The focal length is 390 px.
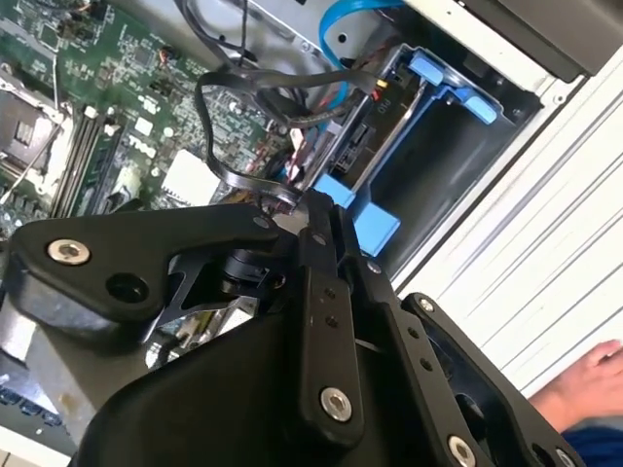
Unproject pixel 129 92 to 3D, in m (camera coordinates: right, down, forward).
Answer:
(-0.158, -0.122, 0.334)

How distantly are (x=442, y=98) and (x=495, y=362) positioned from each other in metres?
0.334

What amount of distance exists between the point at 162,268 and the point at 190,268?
0.051 feet

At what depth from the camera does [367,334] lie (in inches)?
4.01

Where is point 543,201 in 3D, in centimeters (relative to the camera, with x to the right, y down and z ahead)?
(21.5, -2.8, 35.1)

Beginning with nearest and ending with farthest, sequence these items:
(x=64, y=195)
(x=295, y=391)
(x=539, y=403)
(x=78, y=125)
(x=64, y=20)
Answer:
(x=295, y=391) < (x=64, y=20) < (x=78, y=125) < (x=64, y=195) < (x=539, y=403)

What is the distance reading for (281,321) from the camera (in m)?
0.088

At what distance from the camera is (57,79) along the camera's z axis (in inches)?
13.21

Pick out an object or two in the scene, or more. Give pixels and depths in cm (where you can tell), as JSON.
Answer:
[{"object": "black wire", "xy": [235, 175]}, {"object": "circuit board", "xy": [89, 108], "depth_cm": 32.7}, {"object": "disk", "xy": [375, 146], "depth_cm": 20.0}]

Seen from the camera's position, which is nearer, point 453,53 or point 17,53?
point 453,53

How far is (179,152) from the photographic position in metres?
0.345

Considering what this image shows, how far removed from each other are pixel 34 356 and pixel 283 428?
0.150 ft

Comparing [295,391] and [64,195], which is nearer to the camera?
[295,391]

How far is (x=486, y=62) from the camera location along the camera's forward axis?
0.539 ft

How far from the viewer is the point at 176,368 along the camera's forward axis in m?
0.066

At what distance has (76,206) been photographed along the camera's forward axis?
0.363m

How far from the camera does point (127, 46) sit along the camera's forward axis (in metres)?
0.320

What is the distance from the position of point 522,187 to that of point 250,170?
247 millimetres
